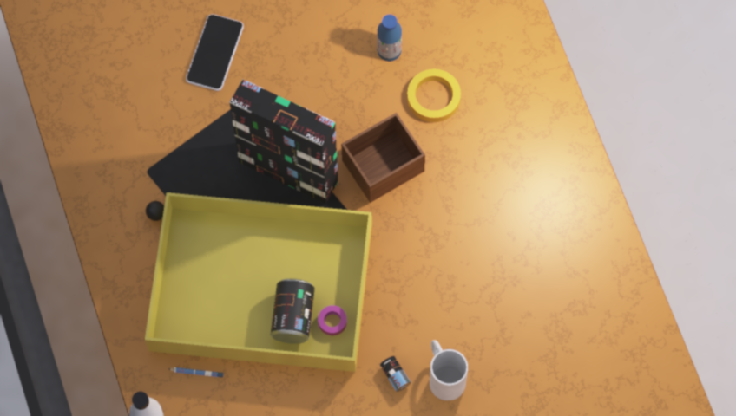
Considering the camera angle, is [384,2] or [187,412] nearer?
[187,412]

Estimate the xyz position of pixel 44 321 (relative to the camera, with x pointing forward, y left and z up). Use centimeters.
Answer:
(491.2, 73.3, -25.9)

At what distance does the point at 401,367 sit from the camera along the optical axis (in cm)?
415.1

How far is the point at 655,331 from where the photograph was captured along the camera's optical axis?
4.173m

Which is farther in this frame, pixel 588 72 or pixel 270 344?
pixel 588 72

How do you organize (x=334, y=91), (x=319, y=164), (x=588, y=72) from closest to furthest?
(x=319, y=164) < (x=334, y=91) < (x=588, y=72)

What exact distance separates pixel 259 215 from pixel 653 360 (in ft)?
2.682

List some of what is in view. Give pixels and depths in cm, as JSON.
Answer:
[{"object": "mug", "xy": [447, 373], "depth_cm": 414.2}]

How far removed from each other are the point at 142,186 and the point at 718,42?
1.581 m

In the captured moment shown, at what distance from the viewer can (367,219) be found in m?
4.208

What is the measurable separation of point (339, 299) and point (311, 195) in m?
0.222

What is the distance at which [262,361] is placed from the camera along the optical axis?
13.619 feet

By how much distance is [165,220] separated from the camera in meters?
4.182

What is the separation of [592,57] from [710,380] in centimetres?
82.9

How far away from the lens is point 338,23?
4407 millimetres

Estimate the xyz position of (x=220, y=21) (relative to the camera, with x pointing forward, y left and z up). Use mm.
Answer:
(4402, 301, 380)

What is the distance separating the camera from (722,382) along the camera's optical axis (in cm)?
485.2

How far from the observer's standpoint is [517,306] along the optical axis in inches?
165.06
